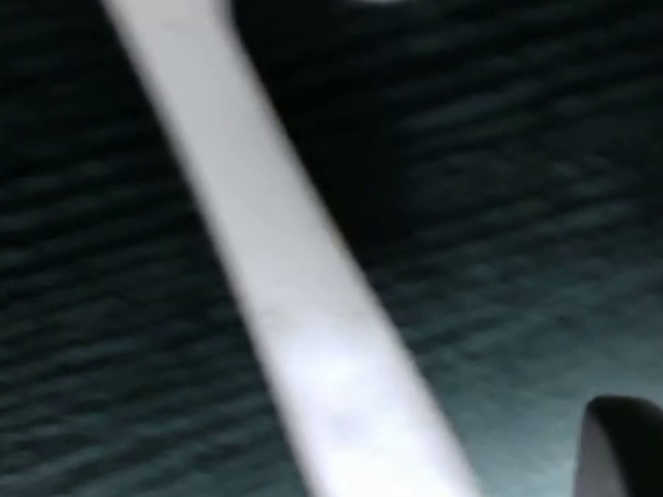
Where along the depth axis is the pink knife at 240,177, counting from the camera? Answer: 164 millimeters
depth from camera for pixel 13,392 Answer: 161 millimeters
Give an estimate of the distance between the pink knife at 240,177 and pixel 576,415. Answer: 72 millimeters
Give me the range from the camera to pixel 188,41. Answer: 159 millimeters
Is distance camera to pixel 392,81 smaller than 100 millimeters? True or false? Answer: false
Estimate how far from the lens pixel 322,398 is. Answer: 173 millimeters
